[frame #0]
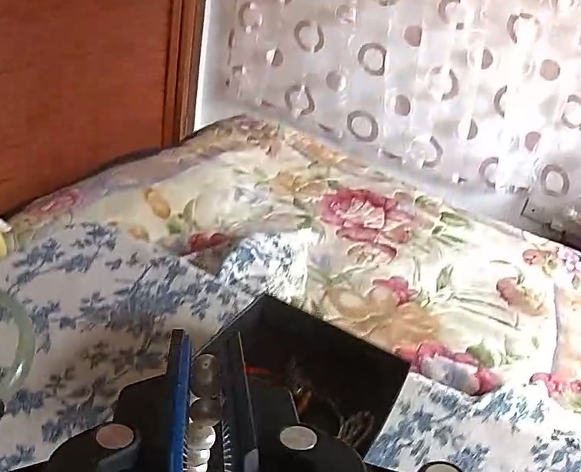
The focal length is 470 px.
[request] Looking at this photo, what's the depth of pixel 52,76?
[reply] 93.2 cm
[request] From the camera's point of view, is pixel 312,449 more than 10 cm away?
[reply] no
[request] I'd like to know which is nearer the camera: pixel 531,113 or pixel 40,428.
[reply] pixel 40,428
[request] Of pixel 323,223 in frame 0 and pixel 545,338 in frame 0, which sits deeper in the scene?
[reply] pixel 323,223 in frame 0
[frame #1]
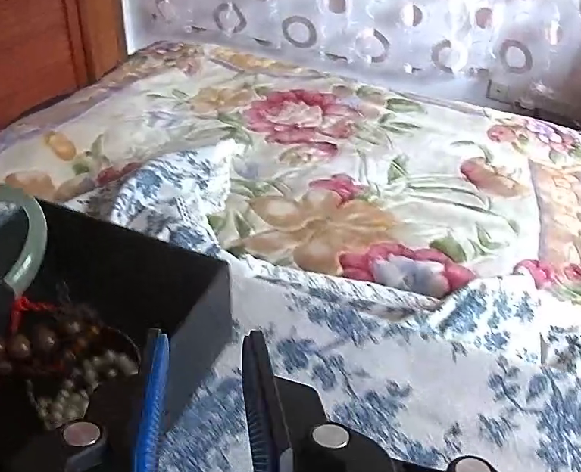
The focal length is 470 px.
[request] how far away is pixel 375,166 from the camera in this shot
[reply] 94.0 cm
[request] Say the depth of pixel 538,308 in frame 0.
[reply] 101.6 cm
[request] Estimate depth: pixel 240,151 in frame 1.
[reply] 94.7 cm
